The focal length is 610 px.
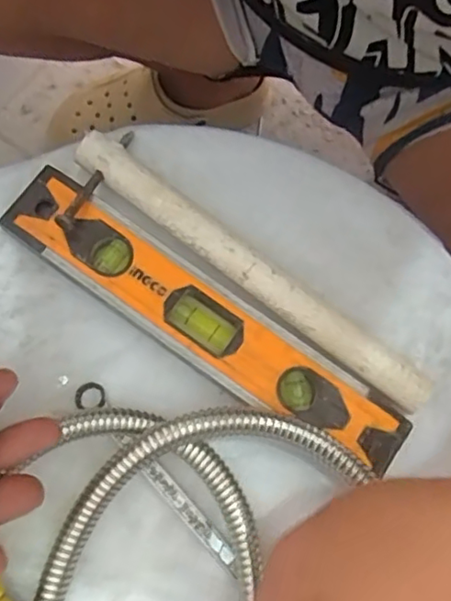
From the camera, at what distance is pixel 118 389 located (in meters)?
0.294

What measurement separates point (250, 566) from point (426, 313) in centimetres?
15.4

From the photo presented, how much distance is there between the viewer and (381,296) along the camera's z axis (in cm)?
32.2

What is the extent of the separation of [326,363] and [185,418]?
0.244 ft

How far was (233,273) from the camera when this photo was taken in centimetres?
29.7

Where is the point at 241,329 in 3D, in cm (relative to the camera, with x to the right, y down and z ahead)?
(0.7, 1.4, 29.4)

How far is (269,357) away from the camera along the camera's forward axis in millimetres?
291

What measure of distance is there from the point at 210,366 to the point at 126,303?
50mm

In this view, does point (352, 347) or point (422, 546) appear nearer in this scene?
point (422, 546)

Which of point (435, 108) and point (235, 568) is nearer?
point (235, 568)

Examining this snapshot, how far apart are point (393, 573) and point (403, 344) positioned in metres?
0.167

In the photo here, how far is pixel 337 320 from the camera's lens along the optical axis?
0.964 ft

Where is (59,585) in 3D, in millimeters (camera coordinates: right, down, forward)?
(-72, 124, 259)

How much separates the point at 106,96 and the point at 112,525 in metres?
0.569

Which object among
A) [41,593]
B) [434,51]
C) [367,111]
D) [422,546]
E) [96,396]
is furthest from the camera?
[367,111]

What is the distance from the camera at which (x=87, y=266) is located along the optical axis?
0.957 ft

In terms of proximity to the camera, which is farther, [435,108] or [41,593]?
[435,108]

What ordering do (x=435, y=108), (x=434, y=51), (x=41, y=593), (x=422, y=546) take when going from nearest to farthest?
1. (x=422, y=546)
2. (x=41, y=593)
3. (x=434, y=51)
4. (x=435, y=108)

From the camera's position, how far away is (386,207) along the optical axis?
1.084 ft

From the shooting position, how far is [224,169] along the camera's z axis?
32.7 cm

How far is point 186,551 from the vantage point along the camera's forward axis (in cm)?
27.8

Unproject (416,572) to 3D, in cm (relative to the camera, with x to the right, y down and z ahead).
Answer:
(5.0, 7.2, 16.1)

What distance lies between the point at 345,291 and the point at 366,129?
10.51 inches
